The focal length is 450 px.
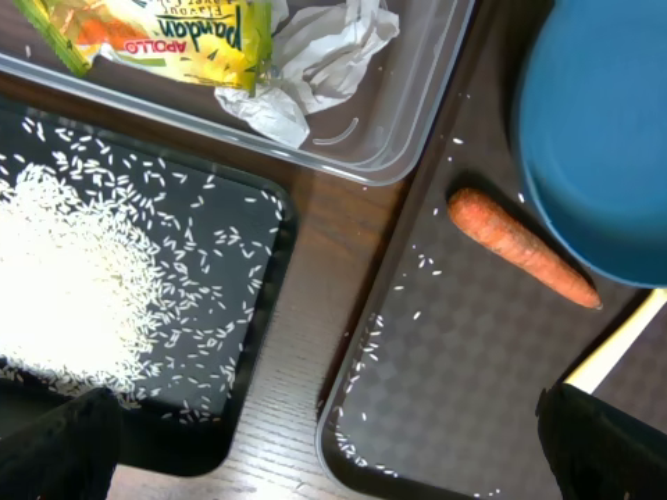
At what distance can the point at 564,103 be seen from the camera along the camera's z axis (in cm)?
28.6

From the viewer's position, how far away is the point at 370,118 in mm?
280

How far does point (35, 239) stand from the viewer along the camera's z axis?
10.67 inches

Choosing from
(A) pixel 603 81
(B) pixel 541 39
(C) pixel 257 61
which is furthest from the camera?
(A) pixel 603 81

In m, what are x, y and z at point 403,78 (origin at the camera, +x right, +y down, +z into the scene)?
(0.043, -0.105, 0.277)

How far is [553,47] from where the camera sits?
26.9 centimetres

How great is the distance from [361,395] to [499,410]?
102 millimetres

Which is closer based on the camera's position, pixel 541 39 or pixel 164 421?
pixel 541 39

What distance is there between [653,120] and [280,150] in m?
0.244

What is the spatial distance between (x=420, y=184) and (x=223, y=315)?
15.3cm

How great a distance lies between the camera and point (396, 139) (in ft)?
0.938

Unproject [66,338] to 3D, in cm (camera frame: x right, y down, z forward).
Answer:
(-17.1, 5.7, 28.4)

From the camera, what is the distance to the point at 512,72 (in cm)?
28.4

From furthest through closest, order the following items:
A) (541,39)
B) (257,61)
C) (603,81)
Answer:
(603,81) → (541,39) → (257,61)

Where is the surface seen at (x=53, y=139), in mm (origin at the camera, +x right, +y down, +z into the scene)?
(-166, -65, 263)

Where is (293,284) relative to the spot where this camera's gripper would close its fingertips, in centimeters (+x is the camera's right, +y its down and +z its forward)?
(-2.4, -1.2, 20.1)

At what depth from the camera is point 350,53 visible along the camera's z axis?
0.231 meters

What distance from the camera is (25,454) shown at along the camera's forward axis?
0.068 meters

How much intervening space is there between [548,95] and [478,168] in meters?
0.061

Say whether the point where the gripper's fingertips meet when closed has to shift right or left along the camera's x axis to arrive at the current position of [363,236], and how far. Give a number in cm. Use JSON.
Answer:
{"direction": "right", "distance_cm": 2.2}

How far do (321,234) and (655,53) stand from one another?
9.44 inches

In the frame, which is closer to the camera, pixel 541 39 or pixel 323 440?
pixel 541 39

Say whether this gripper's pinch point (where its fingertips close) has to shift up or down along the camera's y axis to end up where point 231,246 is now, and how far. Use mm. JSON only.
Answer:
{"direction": "up", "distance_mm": 36}

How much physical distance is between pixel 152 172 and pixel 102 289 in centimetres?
8.1

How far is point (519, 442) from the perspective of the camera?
333mm

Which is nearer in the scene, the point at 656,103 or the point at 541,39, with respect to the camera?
the point at 541,39

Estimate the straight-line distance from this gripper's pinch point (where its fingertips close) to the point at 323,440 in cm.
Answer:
24.1
